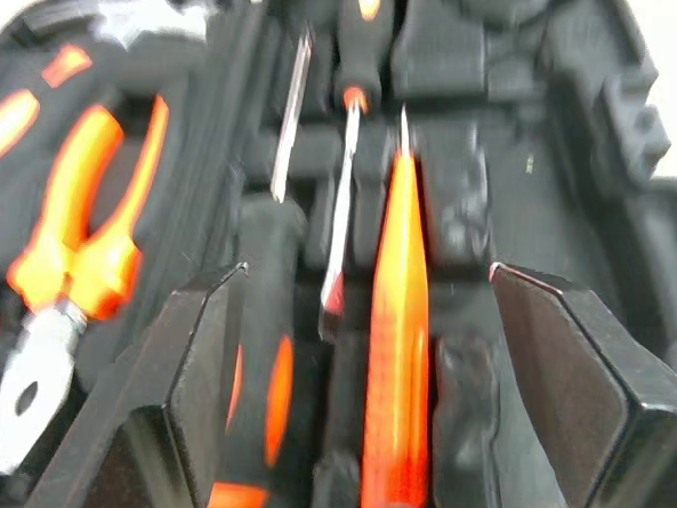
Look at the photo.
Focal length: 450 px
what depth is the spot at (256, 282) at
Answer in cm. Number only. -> 12.4
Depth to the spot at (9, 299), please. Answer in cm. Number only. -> 15.0
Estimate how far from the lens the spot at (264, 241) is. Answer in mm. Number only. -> 132
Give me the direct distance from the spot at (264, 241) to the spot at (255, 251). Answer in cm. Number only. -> 0.4
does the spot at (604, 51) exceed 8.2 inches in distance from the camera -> no
